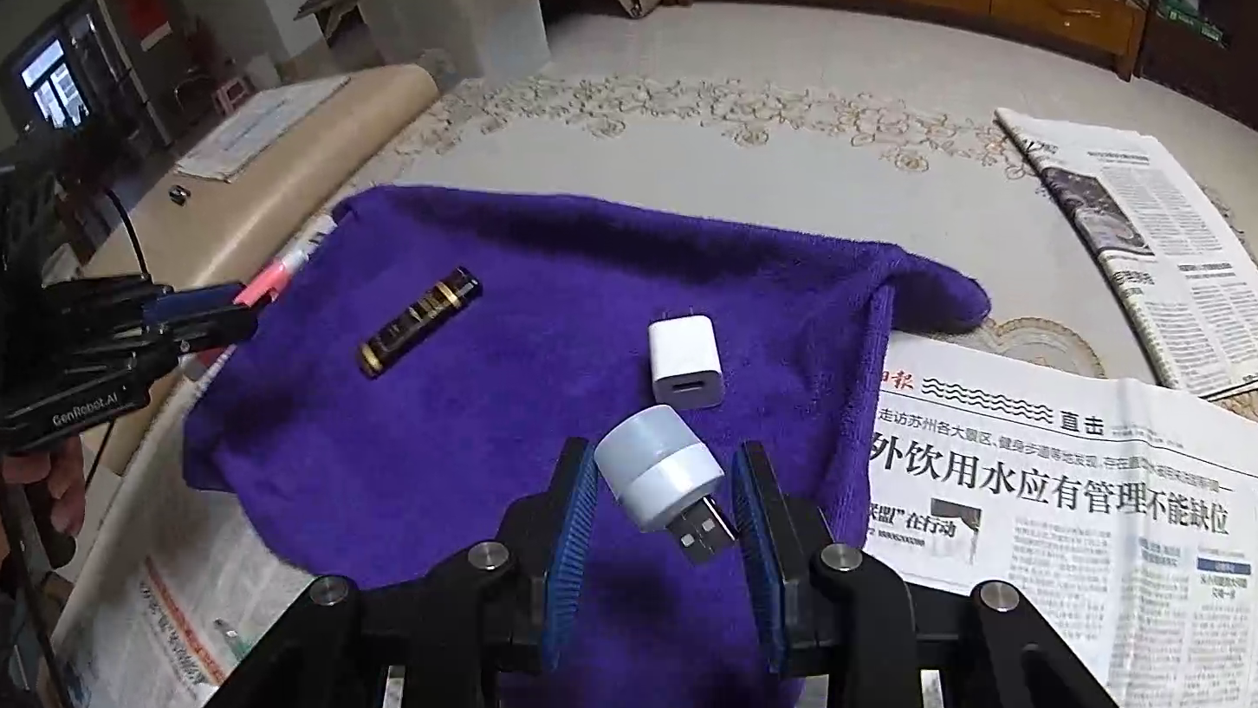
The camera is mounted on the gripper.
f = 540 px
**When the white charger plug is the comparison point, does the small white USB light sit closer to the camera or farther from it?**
closer

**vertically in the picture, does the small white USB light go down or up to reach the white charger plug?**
up

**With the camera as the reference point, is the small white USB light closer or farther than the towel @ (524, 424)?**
closer

